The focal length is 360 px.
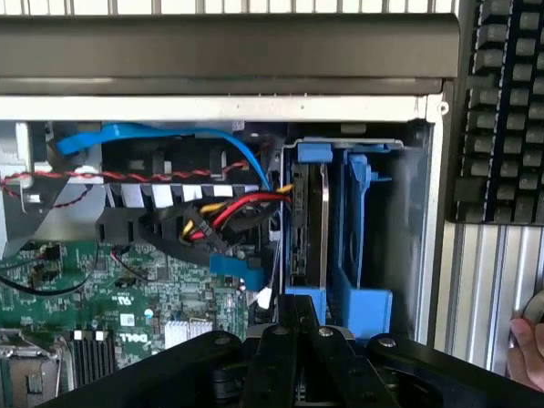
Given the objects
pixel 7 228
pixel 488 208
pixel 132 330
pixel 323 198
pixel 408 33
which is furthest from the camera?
pixel 132 330

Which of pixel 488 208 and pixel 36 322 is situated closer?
pixel 488 208

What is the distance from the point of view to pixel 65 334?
34.1cm

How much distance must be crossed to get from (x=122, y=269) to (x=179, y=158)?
0.155 metres

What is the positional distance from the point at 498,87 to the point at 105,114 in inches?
11.63

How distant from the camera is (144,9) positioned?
32.1 centimetres

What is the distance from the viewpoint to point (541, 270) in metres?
0.345

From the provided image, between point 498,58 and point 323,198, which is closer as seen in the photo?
point 323,198

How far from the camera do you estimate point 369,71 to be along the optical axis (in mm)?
155

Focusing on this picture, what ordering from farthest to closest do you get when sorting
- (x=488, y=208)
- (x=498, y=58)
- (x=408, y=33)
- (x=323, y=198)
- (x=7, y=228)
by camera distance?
(x=488, y=208) → (x=498, y=58) → (x=7, y=228) → (x=323, y=198) → (x=408, y=33)

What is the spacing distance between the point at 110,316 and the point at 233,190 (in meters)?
0.202

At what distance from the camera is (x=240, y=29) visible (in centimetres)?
15.5

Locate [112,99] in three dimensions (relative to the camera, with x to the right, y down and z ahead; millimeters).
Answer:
(-72, -47, 161)

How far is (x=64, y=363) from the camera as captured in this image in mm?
344

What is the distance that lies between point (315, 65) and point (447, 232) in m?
0.253

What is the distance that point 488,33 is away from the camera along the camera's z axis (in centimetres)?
28.2

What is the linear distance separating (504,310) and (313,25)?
0.341 metres

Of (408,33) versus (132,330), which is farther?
(132,330)

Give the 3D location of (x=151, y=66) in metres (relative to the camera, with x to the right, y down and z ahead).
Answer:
(-0.053, -0.061, 0.157)

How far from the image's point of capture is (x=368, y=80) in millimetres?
157

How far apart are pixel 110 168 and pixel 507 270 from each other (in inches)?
14.30

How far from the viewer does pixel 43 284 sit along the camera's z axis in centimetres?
33.4

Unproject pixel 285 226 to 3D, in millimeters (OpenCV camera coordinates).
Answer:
(7, 12, 193)
